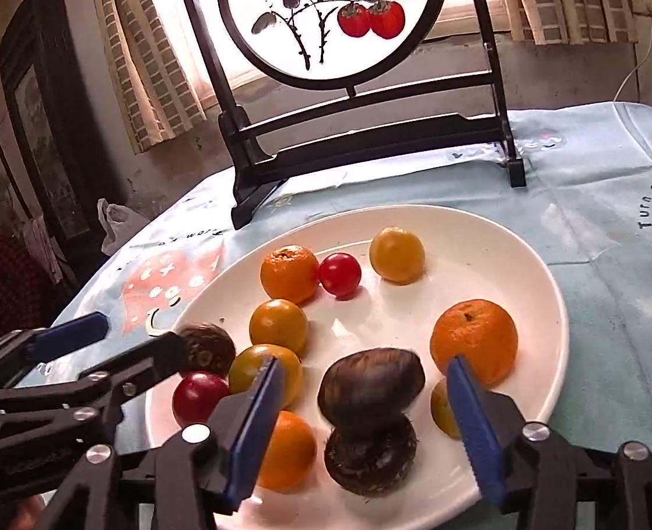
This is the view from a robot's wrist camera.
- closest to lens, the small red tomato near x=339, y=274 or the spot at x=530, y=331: The spot at x=530, y=331.
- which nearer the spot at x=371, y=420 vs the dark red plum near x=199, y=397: The spot at x=371, y=420.
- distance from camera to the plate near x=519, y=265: 19.5 cm.
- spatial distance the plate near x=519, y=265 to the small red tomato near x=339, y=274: 12.1 cm.
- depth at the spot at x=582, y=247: 21.0 cm.
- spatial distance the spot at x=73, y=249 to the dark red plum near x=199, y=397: 186.8 cm.
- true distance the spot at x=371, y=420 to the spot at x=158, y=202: 158.5 cm.
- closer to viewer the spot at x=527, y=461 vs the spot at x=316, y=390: The spot at x=527, y=461.
